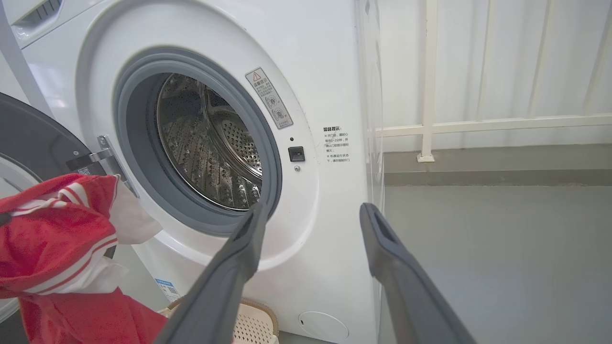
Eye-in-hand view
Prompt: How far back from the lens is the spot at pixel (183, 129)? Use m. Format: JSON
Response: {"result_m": 0.646}

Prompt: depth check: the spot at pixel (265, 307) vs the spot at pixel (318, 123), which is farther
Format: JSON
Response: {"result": "spot at pixel (265, 307)"}

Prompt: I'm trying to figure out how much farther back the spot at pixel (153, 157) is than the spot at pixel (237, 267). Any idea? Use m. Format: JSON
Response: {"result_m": 0.403}

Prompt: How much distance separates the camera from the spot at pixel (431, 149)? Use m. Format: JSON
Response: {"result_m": 1.101}

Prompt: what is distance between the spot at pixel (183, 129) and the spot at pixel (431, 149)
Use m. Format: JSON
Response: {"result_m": 1.044}

